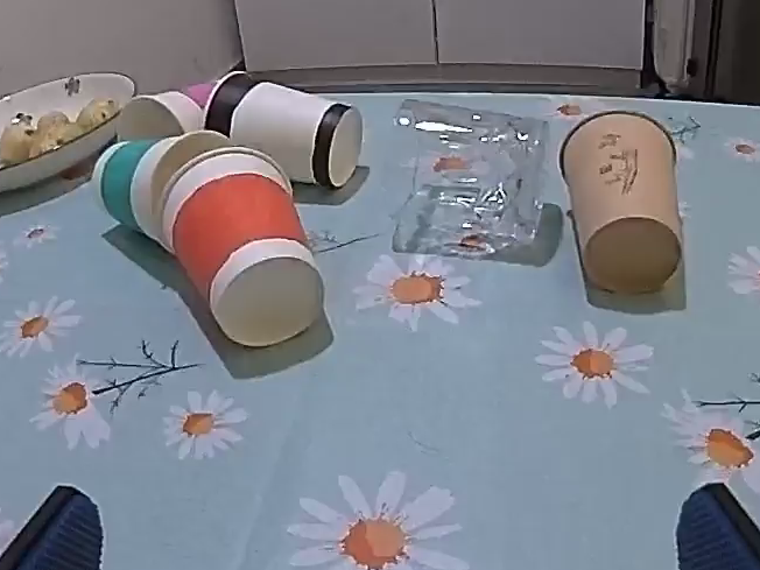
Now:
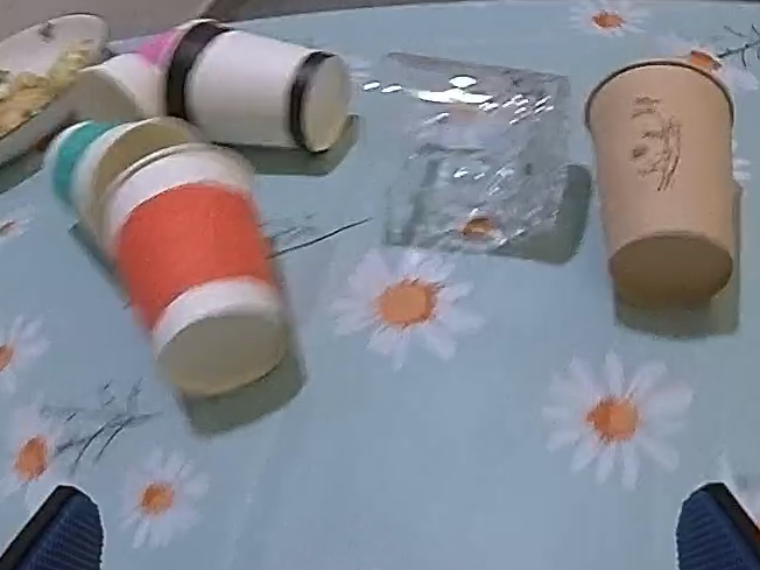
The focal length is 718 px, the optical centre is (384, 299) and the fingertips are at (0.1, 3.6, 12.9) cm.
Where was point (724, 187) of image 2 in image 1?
[672, 197]
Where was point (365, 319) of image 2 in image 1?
[381, 299]
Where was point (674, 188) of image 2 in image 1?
[634, 192]
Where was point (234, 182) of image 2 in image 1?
[279, 181]
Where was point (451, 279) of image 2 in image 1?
[452, 274]
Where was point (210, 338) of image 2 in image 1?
[264, 287]
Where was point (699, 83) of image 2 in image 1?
[652, 129]
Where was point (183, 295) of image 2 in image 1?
[242, 249]
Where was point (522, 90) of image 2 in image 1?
[513, 128]
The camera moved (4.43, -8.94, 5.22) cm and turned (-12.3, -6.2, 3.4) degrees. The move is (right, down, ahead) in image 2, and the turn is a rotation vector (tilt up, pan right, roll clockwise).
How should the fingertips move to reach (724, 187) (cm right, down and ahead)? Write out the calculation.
Match in image 1: (672, 197)
Lens distortion: large, but it has little effect on this depth
Corrected for the turn = (672, 197) rotated by (12.3, 6.2, -3.4) degrees = (776, 0)
Shift in y = 0 − 187 = -187 px
Pixels from centre = 0 − 299 = -299 px
Depth = (focal length × move down − pixels from centre × move ahead) ÷ shift = (718 × (-8.94) − (-299) × 5.22) ÷ (-187) = (-6418.92 − (-1560.78)) ÷ (-187) = -4858.14 ÷ (-187) = 26.0 cm
Right of the camera ≈ 13.5 cm
Down from the camera ≈ -4.5 cm
Offset = (right, down, depth) − fingertips = (13.5, -4.5, 26.0) − (0.1, 3.6, 12.9) = (13.4, -8.1, 13.1) cm
Between the fingers? no
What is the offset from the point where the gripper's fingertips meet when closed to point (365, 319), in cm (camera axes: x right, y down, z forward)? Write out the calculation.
Match in image 1: (381, 299)
Lens distortion: small
Corrected for the turn = (381, 299) rotated by (12.3, 6.2, -3.4) degrees = (455, 140)
Shift in y = 140 − 319 = -179 px
Pixels from centre = 140 − 299 = -159 px
Depth = (focal length × move down − pixels from centre × move ahead) ÷ shift = (718 × (-8.94) − (-159) × 5.22) ÷ (-179) = (-6418.92 − (-829.98)) ÷ (-179) = -5588.94 ÷ (-179) = 31.2 cm
Right of the camera = (x − centre x) × depth ÷ focal length = (365 − 384) × 31.2 ÷ 718 = -0.8 cm
Down from the camera = (y − centre y) × depth ÷ focal length = (319 − 299) × 31.2 ÷ 718 = 0.9 cm
Offset = (right, down, depth) − fingertips = (-0.8, 0.9, 31.2) − (0.1, 3.6, 12.9) = (-0.9, -2.7, 18.3) cm
Between the fingers? no
